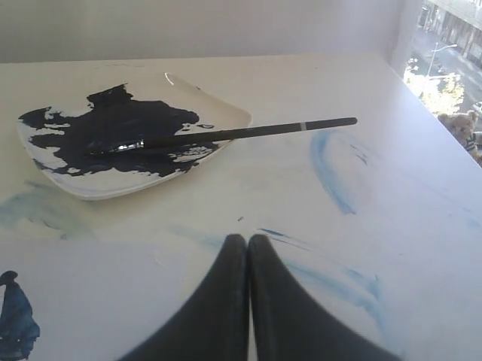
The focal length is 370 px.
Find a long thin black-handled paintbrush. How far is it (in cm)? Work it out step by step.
Pixel: (194, 138)
Endpoints: (87, 151), (357, 120)
Size in pixels = sqrt((357 - 87)**2 + (151 - 120)**2) = 272 px
Real size ~ 34.0 cm
Depth = focal length * real size / size in pixels = 370 * 34.0 / 272 = 46.2 cm
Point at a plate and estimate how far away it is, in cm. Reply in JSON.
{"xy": [161, 105], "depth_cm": 53.3}
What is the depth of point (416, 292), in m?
0.280
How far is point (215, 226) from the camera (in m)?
0.341
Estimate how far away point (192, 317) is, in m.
0.074
